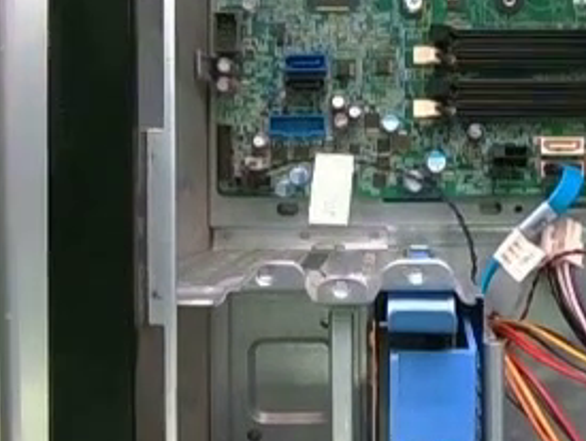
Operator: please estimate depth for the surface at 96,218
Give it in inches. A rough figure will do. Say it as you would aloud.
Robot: eight inches
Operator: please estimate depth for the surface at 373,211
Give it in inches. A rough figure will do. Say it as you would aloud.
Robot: fourteen inches
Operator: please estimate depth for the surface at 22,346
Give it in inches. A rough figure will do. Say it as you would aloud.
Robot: fifteen inches
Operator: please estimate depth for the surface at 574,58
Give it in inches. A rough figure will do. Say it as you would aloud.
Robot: thirteen inches
